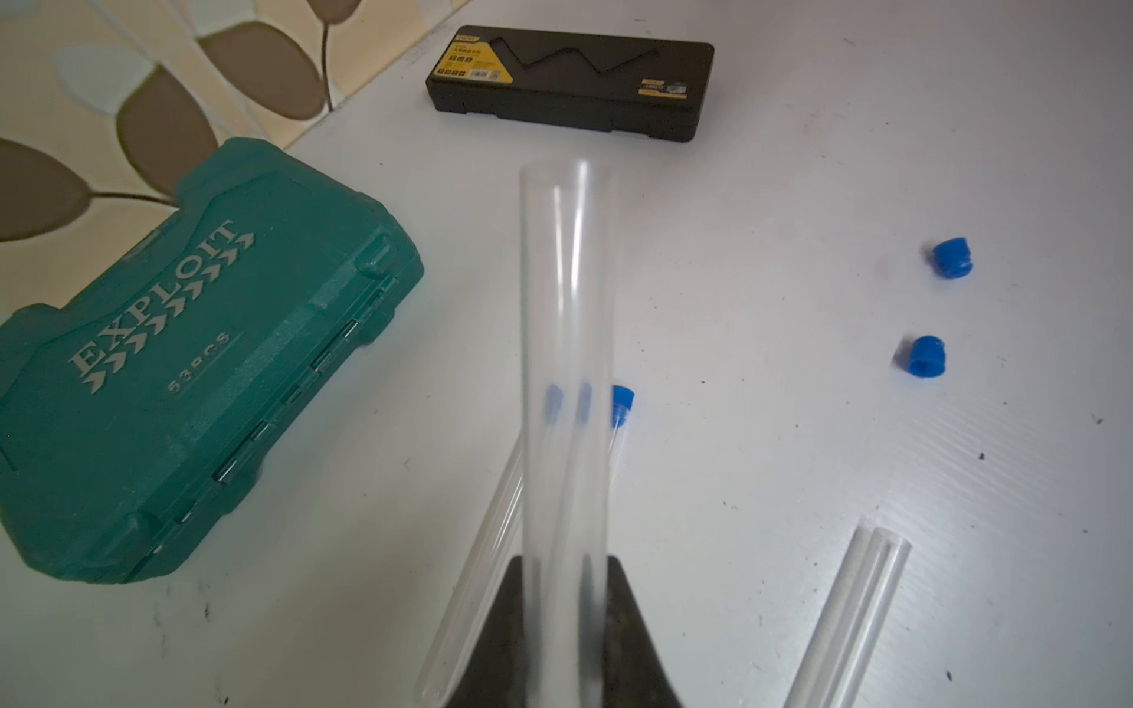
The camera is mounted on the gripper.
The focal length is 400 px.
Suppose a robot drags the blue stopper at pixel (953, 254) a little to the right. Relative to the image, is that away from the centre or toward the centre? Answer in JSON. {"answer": "away from the centre"}
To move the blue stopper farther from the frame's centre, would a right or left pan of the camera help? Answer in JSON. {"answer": "left"}
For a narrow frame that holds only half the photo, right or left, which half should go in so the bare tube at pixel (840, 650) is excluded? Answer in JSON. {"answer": "left"}
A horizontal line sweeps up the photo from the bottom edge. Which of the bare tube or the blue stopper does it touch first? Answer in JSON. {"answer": "the bare tube"}
